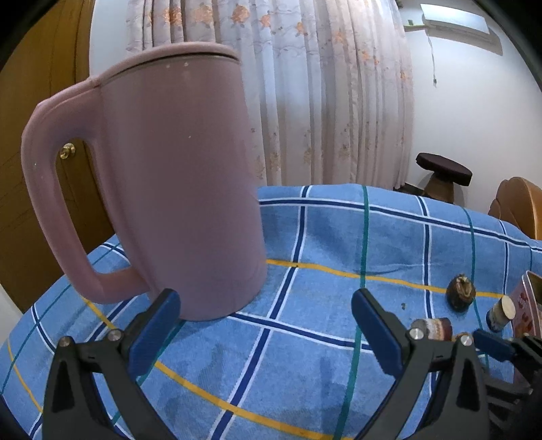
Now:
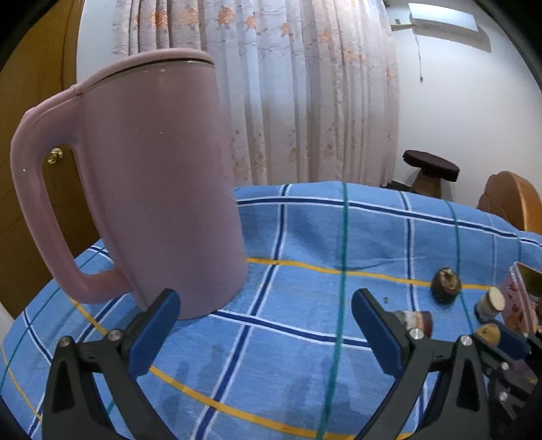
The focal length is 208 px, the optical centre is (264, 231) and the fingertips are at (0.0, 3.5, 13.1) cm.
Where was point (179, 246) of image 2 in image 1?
[199, 246]
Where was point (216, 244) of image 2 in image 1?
[238, 245]
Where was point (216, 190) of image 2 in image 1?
[239, 188]
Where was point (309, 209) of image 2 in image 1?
[330, 211]
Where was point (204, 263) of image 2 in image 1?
[224, 264]
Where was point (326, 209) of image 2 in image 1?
[346, 212]
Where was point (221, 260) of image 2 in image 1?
[242, 261]
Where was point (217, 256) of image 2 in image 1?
[239, 257]
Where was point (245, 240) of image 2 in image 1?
[265, 241]
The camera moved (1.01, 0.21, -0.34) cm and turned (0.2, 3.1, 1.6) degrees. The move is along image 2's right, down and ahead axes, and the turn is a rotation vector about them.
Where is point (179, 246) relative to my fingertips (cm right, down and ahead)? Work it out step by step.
Same point in image 1: (199, 246)
Lens distortion: small
With the camera's turn undone = (199, 246) rotated by (-0.2, -3.1, -1.6) degrees = (187, 249)
Shift in x = 187 - 179 = 8 px, too small to triangulate
Estimated depth ≈ 14.1 cm
Right of the camera ≈ -6.2 cm
Down from the camera ≈ 1.1 cm
From the fingertips = (right, down, depth) - fingertips = (-6.2, 1.1, 14.1) - (0.0, 3.5, 13.1) = (-6.2, -2.4, 1.0) cm
Between the fingers? no
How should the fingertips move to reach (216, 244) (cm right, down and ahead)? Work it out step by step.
Same point in image 1: (238, 245)
Lens distortion: too large to triangulate
Estimated depth ≈ 16.3 cm
Right of the camera = (x - centre x) × depth / focal length = (216 - 264) × 16.3 / 208 = -3.8 cm
Down from the camera = (y - centre y) × depth / focal length = (244 - 231) × 16.3 / 208 = 1.0 cm
From the fingertips = (right, down, depth) - fingertips = (-3.8, 1.0, 16.3) - (0.0, 3.5, 13.1) = (-3.8, -2.5, 3.2) cm
Between the fingers? no
